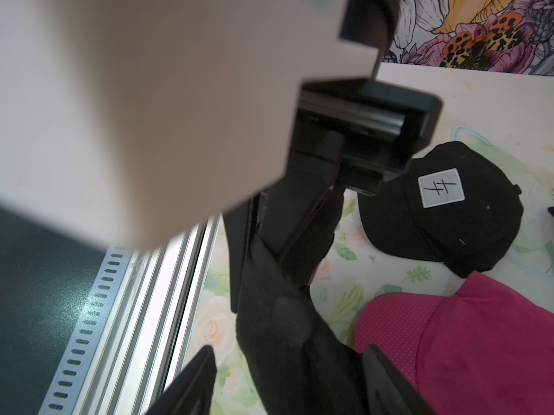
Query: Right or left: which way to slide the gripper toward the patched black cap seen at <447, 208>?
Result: Right!
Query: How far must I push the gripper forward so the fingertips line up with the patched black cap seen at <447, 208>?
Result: Roughly 0.228 m ahead of the tips.
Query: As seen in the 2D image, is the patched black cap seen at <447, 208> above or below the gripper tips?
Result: The patched black cap seen at <447, 208> appears above the gripper tips in the 2D image.
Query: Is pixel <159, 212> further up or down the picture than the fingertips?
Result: Pixel <159, 212> is further up in the picture.
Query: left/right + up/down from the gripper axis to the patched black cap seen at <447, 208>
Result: You'd move 0.215 m right and 0.044 m down.
